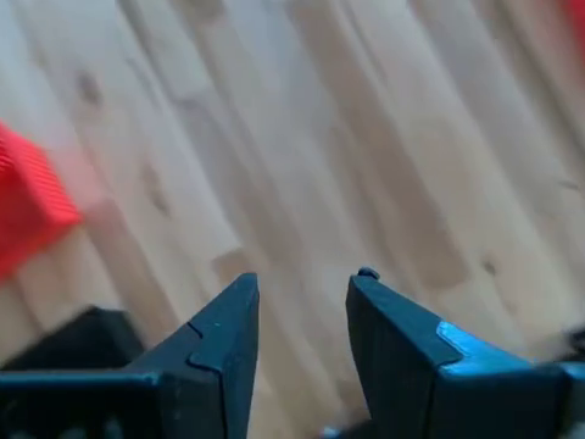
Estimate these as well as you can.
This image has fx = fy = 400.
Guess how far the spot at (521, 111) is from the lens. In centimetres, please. Approx. 34.5 centimetres.
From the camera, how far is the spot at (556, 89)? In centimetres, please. Approx. 34.3 centimetres.
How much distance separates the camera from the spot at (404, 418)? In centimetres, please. Approx. 7.4 centimetres.
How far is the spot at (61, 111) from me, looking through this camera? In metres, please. Approx. 0.372 metres.
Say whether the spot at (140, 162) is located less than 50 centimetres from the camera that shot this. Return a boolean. True
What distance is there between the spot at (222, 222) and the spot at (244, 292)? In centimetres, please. Approx. 28.0 centimetres.
